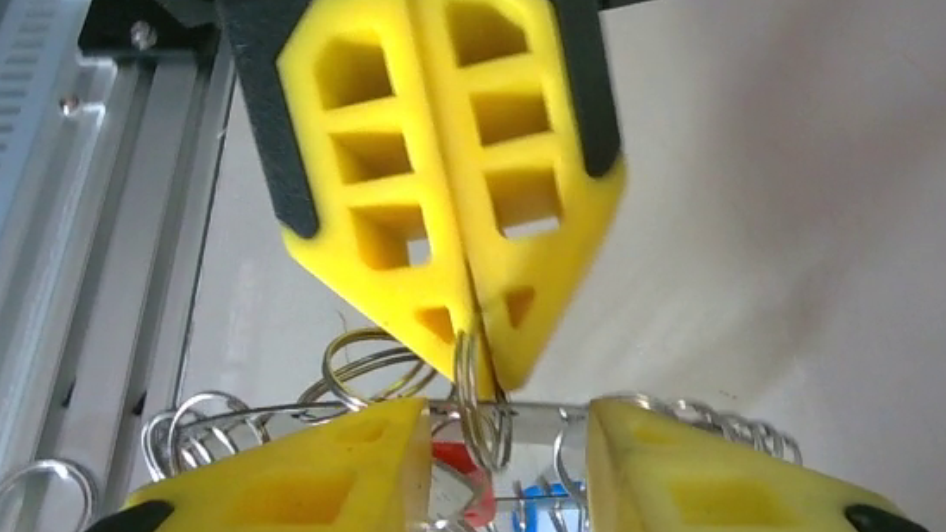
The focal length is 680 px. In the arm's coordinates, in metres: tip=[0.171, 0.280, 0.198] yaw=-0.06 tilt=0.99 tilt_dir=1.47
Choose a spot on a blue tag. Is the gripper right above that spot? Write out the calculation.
Blue tag: at (549, 527)
Going straight down, the gripper lands at: (473, 524)
Gap right in the image ≈ 0.029 m
Gap up in the image ≈ 0.000 m
Image right, in the arm's axes = (cos(yaw), sin(yaw)) = (cos(-0.06), sin(-0.06)) = (0.998, -0.060)
Image up, in the arm's axes = (-sin(yaw), cos(yaw)) = (0.060, 0.998)
Move = gap right × image right + gap up × image up = 0.029 × (0.998, -0.060) + 0.000 × (0.060, 0.998) = (0.029, -0.002) m
Goal = tip + move = (0.171, 0.280) + (0.029, -0.002) = (0.200, 0.278) m
Distance to move = √(0.029² + (-0.002)²) = 0.029 m
Lined up (within 0.02 m)? 0.029 ≥ 0.02, so no
